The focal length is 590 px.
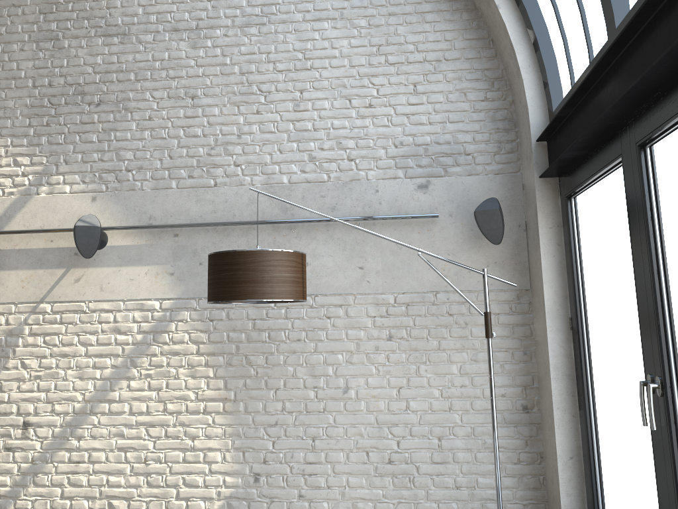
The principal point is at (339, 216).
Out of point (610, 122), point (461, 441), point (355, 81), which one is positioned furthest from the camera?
point (355, 81)

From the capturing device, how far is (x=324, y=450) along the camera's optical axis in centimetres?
384

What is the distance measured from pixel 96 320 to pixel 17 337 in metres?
0.60

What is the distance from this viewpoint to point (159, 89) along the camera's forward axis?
173 inches

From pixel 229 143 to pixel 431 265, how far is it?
1749 millimetres

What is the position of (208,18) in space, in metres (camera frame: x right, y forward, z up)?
(-0.99, 4.44, 1.50)

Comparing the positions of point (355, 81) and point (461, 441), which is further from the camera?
point (355, 81)

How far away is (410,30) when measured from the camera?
14.0 feet

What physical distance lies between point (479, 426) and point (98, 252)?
2.88 m

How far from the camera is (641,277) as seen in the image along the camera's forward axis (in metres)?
2.43

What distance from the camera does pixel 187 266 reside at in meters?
4.13

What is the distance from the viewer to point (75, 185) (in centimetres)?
432

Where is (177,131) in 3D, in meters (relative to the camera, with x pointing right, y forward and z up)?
(-1.19, 4.31, 0.62)

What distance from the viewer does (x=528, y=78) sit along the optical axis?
3.76 meters

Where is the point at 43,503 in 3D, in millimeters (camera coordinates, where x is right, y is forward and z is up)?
(-2000, 3963, -1939)

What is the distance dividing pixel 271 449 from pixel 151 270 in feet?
4.86

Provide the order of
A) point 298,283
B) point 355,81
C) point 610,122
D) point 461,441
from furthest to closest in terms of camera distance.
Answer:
point 355,81 > point 461,441 > point 298,283 > point 610,122

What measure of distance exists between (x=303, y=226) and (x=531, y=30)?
1974 millimetres

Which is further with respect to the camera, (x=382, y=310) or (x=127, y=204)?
(x=127, y=204)

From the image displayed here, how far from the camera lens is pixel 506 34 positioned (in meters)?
3.87

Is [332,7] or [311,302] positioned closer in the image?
[311,302]

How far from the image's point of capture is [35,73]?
4.51 m

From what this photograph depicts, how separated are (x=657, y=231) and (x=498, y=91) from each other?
201 cm
